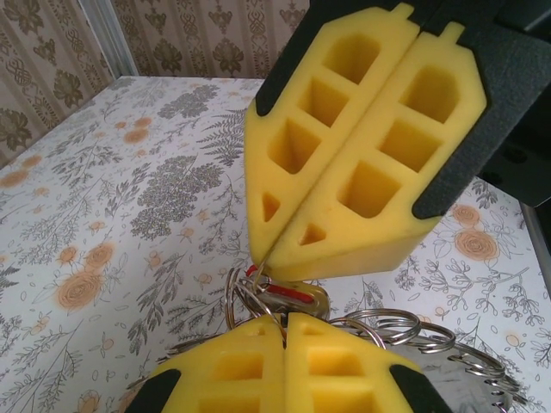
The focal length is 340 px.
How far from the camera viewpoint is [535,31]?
6.4 centimetres

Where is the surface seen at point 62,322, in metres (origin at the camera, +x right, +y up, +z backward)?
(-0.204, -0.109, -0.313)

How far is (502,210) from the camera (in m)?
0.359

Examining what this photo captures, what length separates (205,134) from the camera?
0.522m

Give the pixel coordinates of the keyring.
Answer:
[405, 335]

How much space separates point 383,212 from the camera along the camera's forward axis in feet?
0.226

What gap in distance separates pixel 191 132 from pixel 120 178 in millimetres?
130

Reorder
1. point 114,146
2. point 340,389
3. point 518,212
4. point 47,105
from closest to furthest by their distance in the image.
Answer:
point 340,389 → point 518,212 → point 114,146 → point 47,105

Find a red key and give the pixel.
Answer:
(288, 293)

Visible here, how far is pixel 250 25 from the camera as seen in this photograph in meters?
0.631

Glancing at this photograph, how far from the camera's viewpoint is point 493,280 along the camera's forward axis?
0.989 ft

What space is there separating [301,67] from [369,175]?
0.030 metres

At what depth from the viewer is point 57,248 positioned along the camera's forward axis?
380 millimetres

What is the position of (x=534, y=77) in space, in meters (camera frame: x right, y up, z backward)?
(0.048, 0.024, -0.062)

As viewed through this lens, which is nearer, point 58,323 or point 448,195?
point 448,195

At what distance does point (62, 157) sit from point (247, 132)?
1.800 ft

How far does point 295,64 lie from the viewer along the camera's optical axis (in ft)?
0.257

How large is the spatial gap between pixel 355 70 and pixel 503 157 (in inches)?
2.37

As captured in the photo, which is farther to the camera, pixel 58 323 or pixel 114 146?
pixel 114 146
